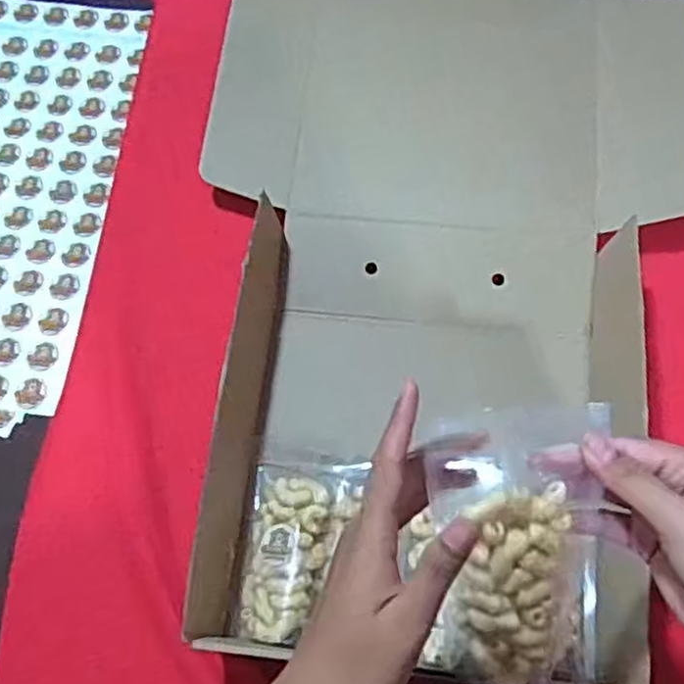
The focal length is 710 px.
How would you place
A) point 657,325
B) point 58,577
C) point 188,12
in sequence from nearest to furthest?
point 58,577 < point 657,325 < point 188,12

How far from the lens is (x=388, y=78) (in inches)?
29.56

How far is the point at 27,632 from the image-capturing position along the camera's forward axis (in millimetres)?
568

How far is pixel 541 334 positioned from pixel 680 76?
303 millimetres

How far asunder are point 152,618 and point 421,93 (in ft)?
1.878

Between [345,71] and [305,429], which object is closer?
[305,429]

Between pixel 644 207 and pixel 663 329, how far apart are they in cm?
12.0

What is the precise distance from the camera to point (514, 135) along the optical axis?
2.391 ft

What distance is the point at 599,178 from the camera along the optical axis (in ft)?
2.287

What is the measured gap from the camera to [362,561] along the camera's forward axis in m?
0.339

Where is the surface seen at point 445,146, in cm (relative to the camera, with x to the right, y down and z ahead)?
(10.6, -20.1, 73.0)

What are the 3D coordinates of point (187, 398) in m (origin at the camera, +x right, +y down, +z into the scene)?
(-0.141, 0.052, 0.647)

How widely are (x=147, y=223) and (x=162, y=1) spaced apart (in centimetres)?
32.0

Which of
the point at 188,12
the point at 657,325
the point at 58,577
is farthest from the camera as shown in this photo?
the point at 188,12

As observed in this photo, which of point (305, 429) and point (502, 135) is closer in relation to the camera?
point (305, 429)

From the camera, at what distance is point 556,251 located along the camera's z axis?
0.684 meters

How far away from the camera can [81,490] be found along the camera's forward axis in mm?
608

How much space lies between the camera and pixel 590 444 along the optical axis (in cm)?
36.3

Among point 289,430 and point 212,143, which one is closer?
point 289,430

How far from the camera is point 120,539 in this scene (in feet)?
1.957

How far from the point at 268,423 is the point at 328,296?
0.444ft

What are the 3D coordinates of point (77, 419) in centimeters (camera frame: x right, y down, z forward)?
(-23.9, 7.1, 63.8)

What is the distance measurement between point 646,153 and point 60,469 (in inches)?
24.52
